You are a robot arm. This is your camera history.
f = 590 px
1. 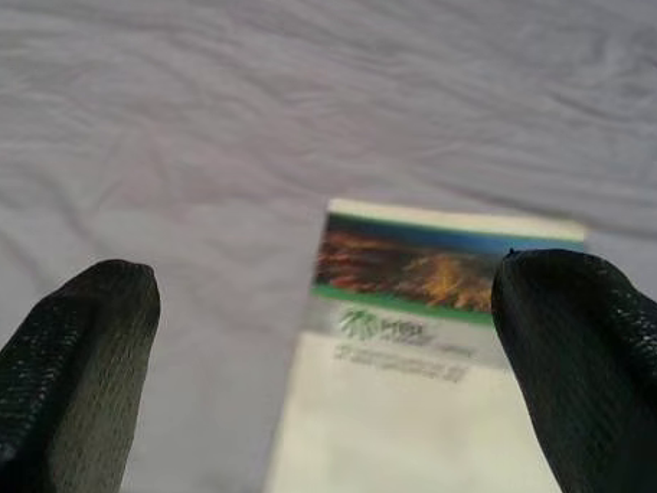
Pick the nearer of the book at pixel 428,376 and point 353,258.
The book at pixel 428,376
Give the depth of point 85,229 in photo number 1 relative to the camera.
43.0 cm
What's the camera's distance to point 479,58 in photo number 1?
69.6 cm
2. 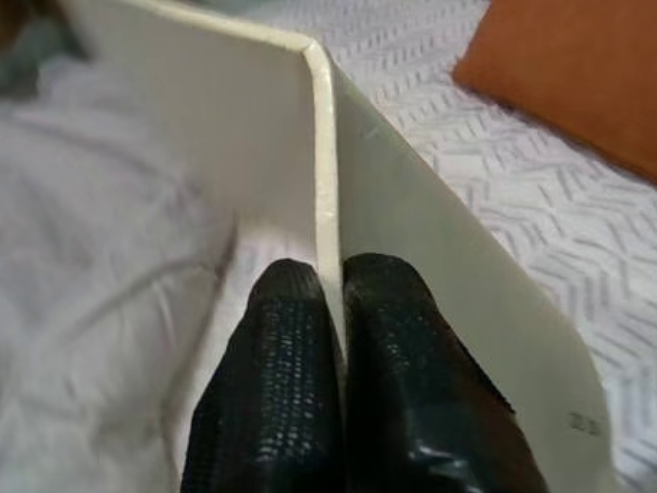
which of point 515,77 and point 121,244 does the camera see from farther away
Point 515,77
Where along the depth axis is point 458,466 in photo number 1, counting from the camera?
33.5 cm
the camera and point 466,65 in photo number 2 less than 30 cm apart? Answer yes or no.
No
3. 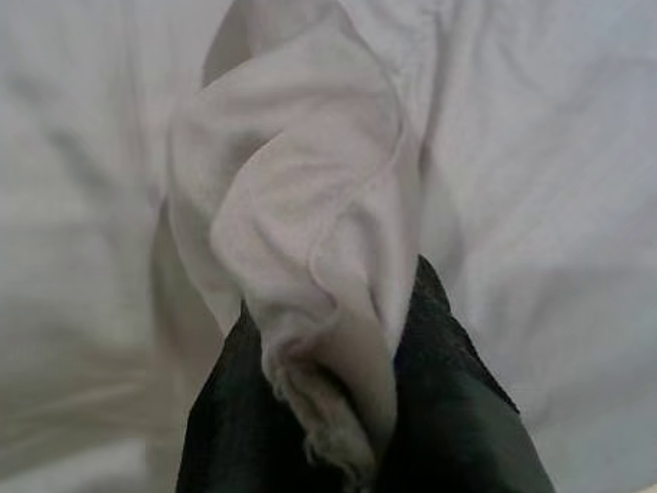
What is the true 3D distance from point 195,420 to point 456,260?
7.1 cm
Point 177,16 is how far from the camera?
14.0 cm
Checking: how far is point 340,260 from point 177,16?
10.5 cm
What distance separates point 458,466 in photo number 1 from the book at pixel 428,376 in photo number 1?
5.6 cm
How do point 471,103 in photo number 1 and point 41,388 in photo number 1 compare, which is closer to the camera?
Point 41,388 in photo number 1
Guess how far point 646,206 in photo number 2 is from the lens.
49.8 cm
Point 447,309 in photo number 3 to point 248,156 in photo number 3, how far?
3.1 cm
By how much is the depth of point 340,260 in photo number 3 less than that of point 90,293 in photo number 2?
41.5 cm
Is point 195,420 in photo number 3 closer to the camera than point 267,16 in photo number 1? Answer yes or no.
Yes
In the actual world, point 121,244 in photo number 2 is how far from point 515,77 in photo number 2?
42.6 cm
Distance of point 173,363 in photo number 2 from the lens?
43.6 cm
